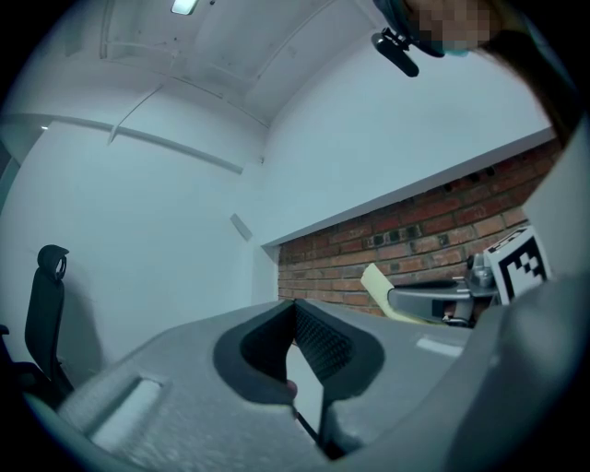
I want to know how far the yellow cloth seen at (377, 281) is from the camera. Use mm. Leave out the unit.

188

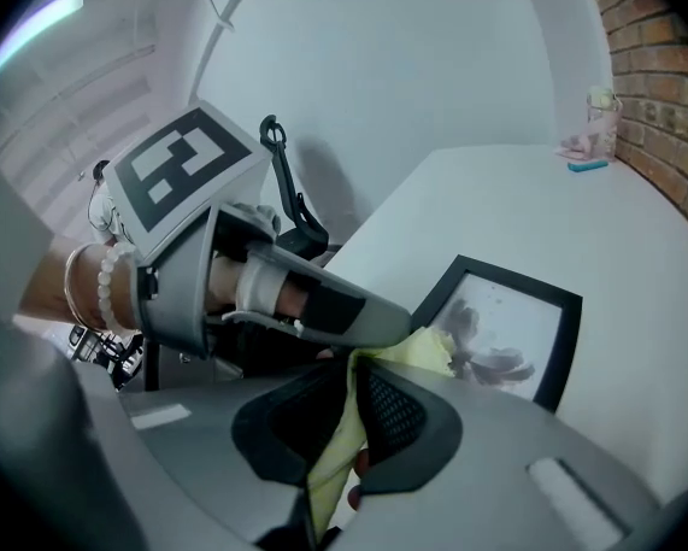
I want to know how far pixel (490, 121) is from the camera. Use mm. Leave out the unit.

400

